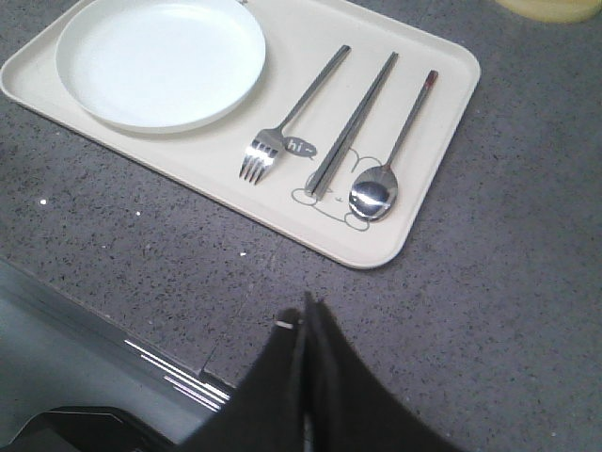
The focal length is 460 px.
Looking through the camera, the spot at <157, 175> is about 376 mm away.
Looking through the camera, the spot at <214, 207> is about 365 mm away.
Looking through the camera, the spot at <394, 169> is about 392 mm away.
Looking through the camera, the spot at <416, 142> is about 408 mm away.
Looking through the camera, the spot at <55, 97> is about 406 mm away.
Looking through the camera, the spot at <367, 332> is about 324 mm away.
